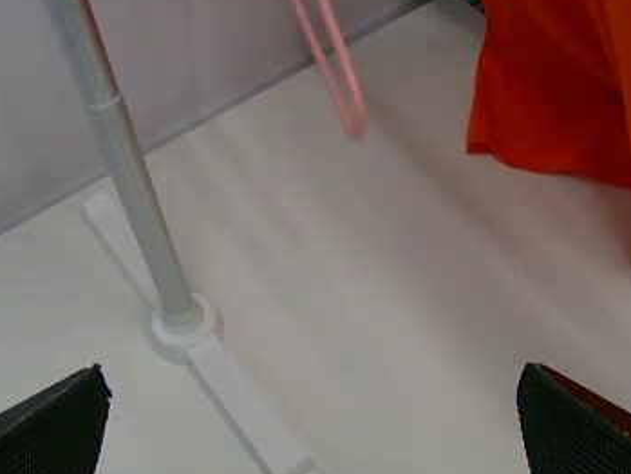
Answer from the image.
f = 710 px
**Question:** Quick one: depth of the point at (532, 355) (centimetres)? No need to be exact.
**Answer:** 55 centimetres.

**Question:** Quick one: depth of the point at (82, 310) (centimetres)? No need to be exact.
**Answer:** 64 centimetres.

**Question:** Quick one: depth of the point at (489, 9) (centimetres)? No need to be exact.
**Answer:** 68 centimetres.

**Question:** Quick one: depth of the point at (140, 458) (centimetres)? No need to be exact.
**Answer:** 54 centimetres.

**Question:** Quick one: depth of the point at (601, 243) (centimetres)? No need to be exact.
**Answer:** 60 centimetres.

